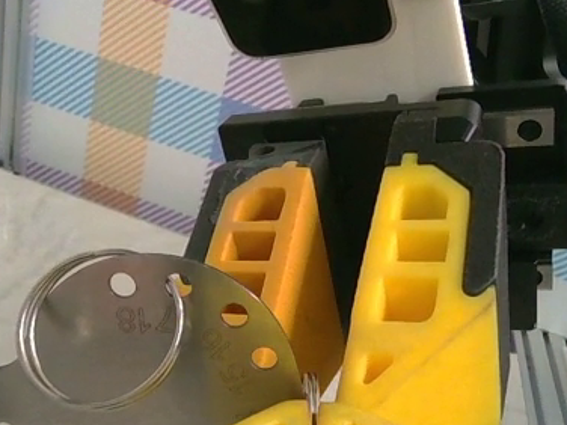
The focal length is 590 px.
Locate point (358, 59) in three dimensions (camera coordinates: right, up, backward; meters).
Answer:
(0.020, 0.040, -0.155)

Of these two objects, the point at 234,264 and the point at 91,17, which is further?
the point at 91,17

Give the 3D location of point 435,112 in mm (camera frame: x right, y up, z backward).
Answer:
(37, 24, -141)

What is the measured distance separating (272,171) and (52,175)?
0.794 metres

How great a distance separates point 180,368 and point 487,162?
7.5cm

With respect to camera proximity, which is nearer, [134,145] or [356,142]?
[356,142]

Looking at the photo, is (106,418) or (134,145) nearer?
(106,418)

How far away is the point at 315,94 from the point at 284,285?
6.9 cm

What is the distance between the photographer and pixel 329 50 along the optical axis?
15.1cm

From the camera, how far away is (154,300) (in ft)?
0.340

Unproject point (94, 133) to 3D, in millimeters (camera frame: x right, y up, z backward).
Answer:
(-259, 109, -825)

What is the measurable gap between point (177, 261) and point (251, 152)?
63 mm

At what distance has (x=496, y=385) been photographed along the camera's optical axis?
10.5 cm

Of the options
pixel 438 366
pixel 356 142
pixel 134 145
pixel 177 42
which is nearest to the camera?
pixel 438 366

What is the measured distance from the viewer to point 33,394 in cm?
11.2

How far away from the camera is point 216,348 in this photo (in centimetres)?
10.5

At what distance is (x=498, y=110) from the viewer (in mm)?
150

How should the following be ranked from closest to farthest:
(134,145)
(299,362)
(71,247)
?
(299,362) → (71,247) → (134,145)

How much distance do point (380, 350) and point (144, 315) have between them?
1.63 inches

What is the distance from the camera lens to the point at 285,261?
0.122m

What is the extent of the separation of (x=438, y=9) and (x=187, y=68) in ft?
2.142

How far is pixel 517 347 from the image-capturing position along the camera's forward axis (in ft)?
2.291

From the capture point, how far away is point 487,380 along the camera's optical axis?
0.339 feet
